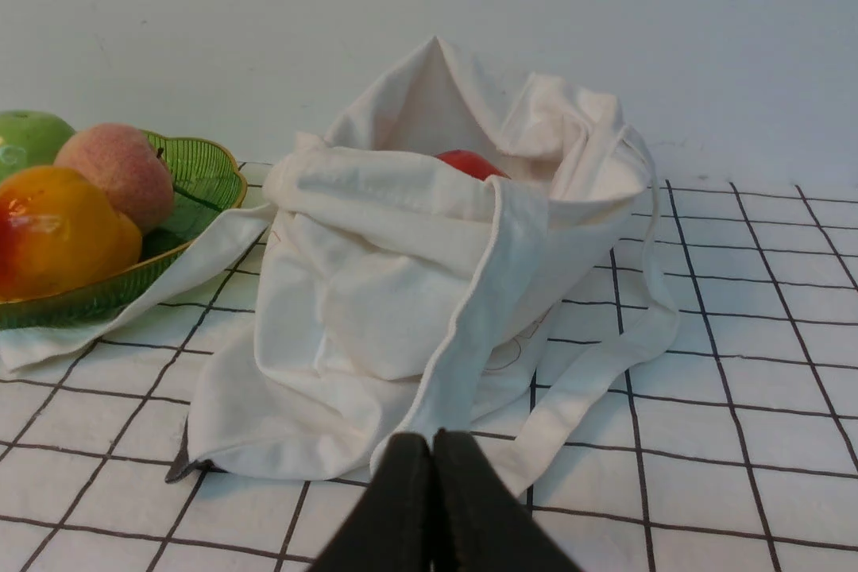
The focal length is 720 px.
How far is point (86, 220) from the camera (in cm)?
38.2
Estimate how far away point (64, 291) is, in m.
0.373
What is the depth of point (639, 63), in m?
0.533
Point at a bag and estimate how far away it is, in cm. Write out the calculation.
Location: (426, 260)
Endpoints: (288, 156), (560, 447)
Size in pixels = √((560 - 288)² + (447 - 156)²) = 398 px
True size ≈ 18.6 cm
Distance from the camera = focal length × true size / size in pixels = 720 × 18.6 / 398 = 33.6 cm
